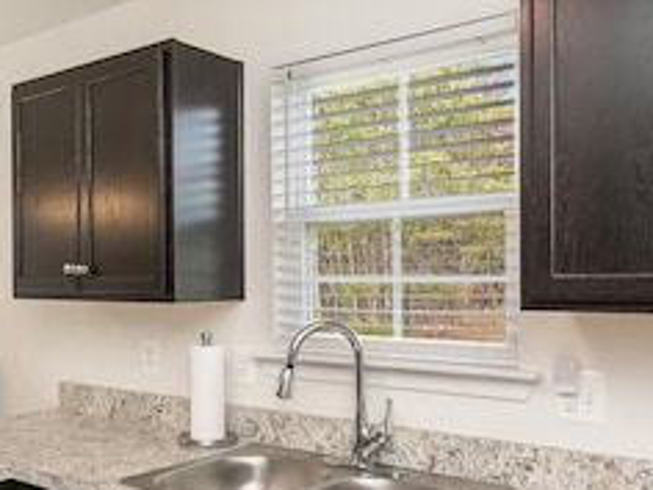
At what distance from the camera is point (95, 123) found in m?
2.49

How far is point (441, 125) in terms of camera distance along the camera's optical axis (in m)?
2.17

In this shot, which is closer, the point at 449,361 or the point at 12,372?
the point at 449,361

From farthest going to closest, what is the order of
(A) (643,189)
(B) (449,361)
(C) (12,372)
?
(C) (12,372) → (B) (449,361) → (A) (643,189)

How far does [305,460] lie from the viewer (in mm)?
2188

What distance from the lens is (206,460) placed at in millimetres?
2121

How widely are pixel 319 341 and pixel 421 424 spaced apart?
0.42 m

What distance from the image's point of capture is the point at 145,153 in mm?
2342

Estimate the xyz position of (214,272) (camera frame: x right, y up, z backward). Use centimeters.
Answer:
(-35, -10, -241)

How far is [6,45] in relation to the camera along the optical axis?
11.3 feet

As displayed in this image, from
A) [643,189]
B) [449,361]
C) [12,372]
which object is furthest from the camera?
[12,372]

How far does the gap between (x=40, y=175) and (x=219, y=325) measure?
0.80 m

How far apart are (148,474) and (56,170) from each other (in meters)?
1.14

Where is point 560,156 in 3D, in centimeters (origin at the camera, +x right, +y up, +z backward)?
(46, 16, -159)

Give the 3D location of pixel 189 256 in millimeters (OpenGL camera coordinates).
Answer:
(-413, -43, -2337)

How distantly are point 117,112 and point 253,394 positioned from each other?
967mm

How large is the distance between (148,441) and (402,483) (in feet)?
2.94

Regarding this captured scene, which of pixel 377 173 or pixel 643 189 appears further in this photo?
pixel 377 173

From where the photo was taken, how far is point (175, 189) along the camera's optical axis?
2.31 meters

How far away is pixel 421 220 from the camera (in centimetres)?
222

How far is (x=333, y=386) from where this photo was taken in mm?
2298

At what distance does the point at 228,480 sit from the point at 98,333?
1.07 metres
